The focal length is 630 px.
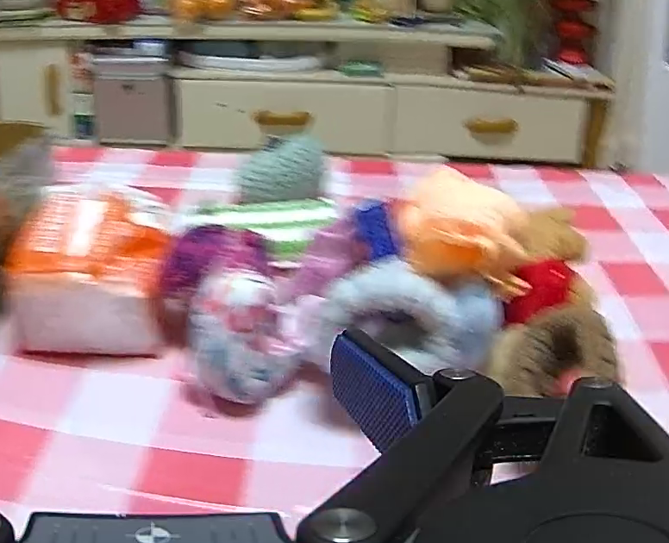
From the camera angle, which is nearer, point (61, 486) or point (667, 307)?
point (61, 486)

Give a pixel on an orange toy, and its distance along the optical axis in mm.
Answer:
(453, 225), 284 mm

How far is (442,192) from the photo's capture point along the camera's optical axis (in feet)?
1.043

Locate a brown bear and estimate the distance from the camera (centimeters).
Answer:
[553,313], 30.2 centimeters

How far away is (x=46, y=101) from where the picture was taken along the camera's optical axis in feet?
5.198

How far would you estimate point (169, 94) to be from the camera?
152.8 cm

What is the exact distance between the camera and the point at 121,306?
0.310 meters

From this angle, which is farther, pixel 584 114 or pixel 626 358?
pixel 584 114

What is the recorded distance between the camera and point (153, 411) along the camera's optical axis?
29.9 centimetres

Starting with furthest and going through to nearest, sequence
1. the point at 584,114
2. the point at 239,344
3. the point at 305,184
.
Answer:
the point at 584,114, the point at 305,184, the point at 239,344

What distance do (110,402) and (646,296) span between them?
0.368m

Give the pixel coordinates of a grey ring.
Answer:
(410, 311)

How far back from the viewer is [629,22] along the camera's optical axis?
1.361 m

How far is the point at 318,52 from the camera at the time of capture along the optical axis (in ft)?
4.989

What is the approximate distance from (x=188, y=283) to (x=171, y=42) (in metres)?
1.363

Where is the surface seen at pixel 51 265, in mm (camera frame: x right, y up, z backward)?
(-140, 1, -301)

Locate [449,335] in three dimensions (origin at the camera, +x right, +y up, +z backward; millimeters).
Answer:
(51, -28, -279)

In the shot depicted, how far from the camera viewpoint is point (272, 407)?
1.023ft

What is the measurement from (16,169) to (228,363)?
17.2 centimetres

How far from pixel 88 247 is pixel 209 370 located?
95 mm
